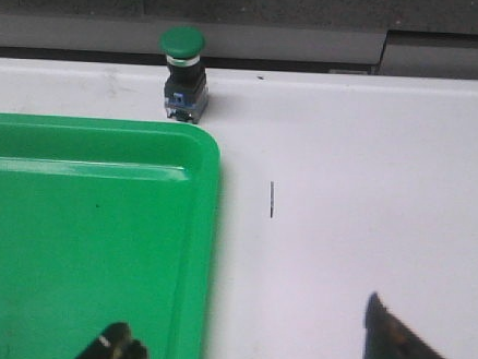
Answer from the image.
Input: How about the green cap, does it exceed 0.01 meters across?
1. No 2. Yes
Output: 2
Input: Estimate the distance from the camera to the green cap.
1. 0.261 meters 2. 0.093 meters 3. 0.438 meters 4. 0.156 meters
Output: 3
